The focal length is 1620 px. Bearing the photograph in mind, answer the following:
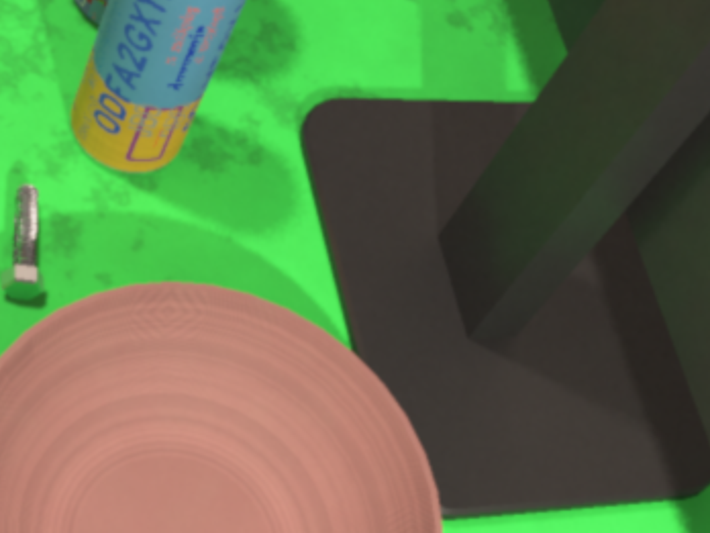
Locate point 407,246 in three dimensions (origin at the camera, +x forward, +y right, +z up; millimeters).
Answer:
(758, 24, 10)

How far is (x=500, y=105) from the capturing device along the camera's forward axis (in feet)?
2.71

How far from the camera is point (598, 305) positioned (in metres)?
0.78

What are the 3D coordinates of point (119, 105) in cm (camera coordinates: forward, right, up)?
(69.6, -10.2, 7.0)

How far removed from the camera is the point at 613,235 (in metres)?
0.81

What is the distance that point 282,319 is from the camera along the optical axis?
0.67m

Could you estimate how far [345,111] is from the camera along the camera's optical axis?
2.588ft

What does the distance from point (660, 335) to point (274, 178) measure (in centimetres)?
19.9

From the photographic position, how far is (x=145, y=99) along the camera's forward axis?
688 millimetres

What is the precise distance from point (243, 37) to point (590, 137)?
229 mm

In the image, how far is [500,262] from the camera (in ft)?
2.33

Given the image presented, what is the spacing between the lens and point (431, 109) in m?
0.81

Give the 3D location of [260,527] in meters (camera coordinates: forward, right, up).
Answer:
(0.663, -0.039, -0.106)

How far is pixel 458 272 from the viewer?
0.75 meters
